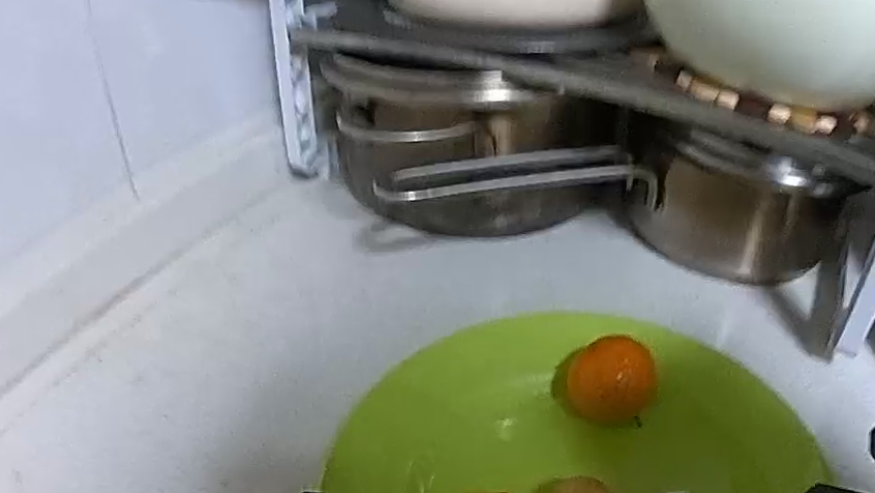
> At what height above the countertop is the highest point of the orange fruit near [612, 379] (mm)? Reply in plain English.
It reaches 42 mm.
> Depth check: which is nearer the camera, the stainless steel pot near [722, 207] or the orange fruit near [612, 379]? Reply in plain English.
The orange fruit, I think.
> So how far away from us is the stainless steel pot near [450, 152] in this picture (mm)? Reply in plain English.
Estimated at 347 mm.
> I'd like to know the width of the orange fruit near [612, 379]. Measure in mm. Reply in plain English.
Approximately 41 mm.
